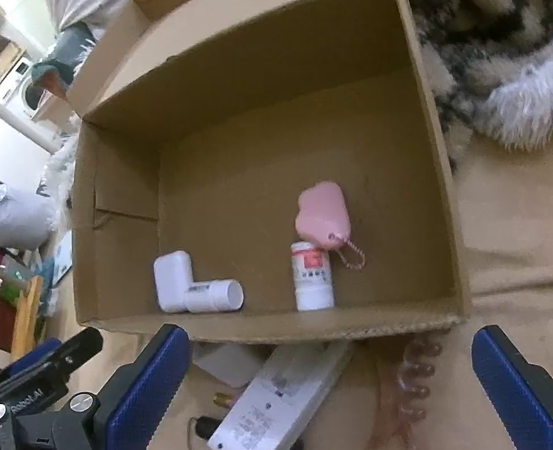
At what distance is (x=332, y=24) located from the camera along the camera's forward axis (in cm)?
18.9

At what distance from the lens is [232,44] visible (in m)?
0.21

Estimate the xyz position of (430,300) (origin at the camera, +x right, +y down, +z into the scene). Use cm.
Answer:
(9.5, 4.8, 19.8)

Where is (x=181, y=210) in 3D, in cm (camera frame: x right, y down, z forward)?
(-9.3, -1.4, 33.3)

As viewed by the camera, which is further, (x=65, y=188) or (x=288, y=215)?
(x=65, y=188)

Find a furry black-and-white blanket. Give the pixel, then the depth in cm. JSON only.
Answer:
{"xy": [501, 31], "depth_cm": 22.0}

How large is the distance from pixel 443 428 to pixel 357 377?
6.6cm

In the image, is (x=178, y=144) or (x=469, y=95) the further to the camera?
(x=178, y=144)

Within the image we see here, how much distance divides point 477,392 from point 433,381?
29 millimetres

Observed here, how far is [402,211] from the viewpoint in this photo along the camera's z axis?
9.00 inches

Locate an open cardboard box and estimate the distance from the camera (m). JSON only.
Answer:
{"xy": [441, 155], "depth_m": 0.129}

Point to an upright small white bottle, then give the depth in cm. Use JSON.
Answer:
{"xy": [312, 275], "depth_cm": 23.2}

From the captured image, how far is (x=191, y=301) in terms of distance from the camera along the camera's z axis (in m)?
0.28

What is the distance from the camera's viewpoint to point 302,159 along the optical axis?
273mm

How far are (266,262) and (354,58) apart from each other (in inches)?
6.68

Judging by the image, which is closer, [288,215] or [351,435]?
[351,435]

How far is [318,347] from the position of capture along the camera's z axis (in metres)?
0.22

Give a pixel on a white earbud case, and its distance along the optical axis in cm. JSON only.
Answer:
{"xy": [171, 273], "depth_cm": 30.6}

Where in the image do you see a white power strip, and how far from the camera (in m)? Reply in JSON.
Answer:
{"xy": [280, 410], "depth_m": 0.198}

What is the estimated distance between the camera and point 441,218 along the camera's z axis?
0.21m

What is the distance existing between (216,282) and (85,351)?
120mm

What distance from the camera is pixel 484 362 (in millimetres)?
89

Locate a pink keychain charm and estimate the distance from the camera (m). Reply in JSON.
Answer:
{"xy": [323, 221], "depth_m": 0.229}
